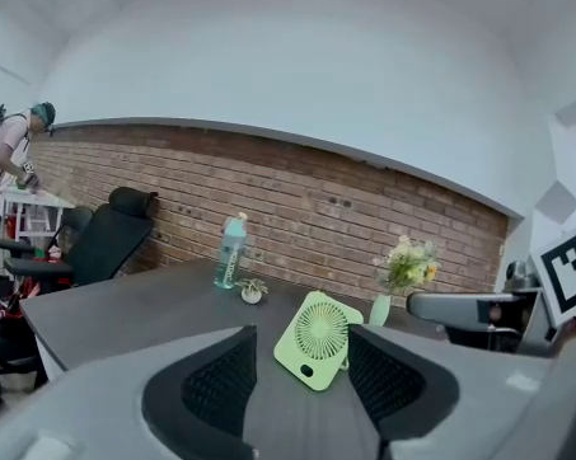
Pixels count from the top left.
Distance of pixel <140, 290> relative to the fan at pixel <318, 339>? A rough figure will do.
20 inches
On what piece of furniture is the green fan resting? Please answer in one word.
Table
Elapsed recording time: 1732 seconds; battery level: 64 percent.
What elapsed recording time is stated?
The stated elapsed recording time is 1732 seconds.
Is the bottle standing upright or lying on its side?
The bottle is standing upright.
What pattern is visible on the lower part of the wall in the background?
Rows of bricks
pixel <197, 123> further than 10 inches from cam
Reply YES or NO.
YES
